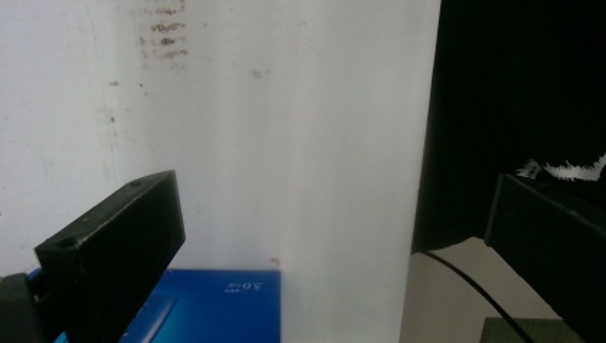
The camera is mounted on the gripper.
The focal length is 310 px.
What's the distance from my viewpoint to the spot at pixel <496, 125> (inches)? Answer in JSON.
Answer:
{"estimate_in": 14.9}
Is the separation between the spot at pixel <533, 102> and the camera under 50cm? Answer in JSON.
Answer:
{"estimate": true}
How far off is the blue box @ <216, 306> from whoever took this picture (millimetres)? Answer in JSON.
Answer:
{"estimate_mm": 266}
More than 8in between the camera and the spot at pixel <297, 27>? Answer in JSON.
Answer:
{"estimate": true}
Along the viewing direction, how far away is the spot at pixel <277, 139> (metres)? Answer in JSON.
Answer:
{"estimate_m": 0.293}
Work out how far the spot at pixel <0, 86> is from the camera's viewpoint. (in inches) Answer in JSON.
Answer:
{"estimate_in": 10.5}
